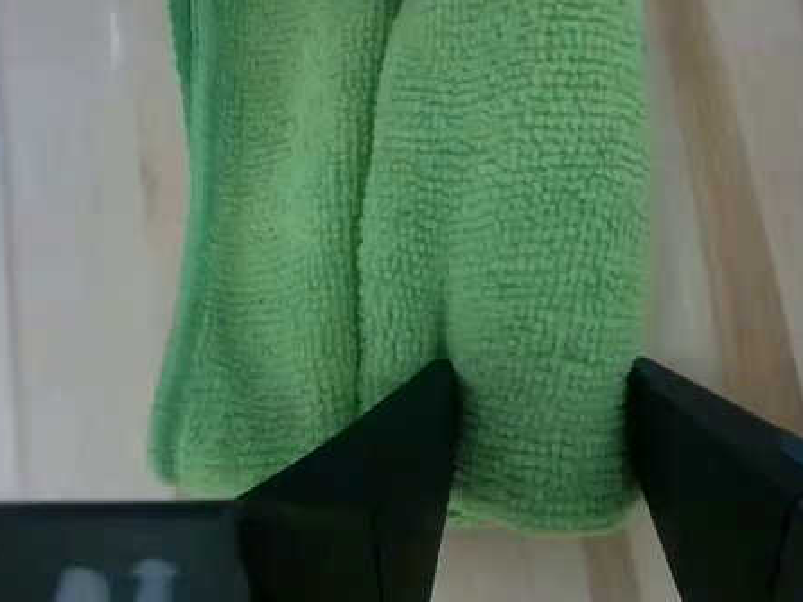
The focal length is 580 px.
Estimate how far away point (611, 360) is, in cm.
10.0
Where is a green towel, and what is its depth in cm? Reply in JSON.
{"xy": [412, 87], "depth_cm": 11.0}
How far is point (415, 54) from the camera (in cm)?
11.0
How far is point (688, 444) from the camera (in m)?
0.078
